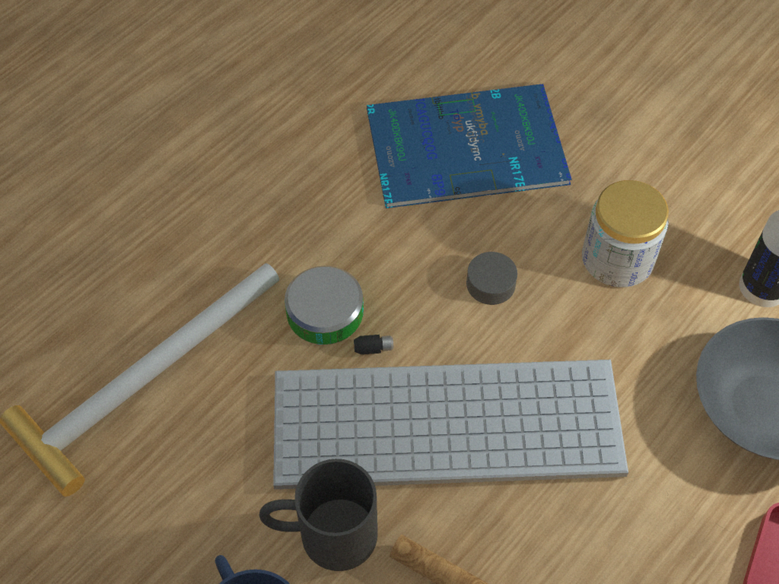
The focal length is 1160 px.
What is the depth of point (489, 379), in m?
1.224
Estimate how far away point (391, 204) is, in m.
1.360
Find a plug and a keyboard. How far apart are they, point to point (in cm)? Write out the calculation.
Plug: at (373, 344), depth ≈ 124.4 cm
Keyboard: at (451, 422), depth ≈ 119.8 cm
Difference across the image ≈ 11.3 cm
Depth difference = 124.4 − 119.8 = 4.6 cm
Straight-line distance = √(difference across the image² + depth difference²) = √(11.3² + 4.6²) = 12.2 cm
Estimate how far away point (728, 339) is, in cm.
123.0
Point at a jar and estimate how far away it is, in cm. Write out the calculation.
Location: (625, 233)
Opposite edges: (607, 284), (642, 182)
Apparent size = √((642 − 607)² + (284 − 182)²) = 108 px
True size ≈ 12.0 cm
Depth = focal length × true size ÷ apparent size = 1160 × 12.0 ÷ 108 = 128.9 cm
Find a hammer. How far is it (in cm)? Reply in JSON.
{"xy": [125, 385], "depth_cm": 121.3}
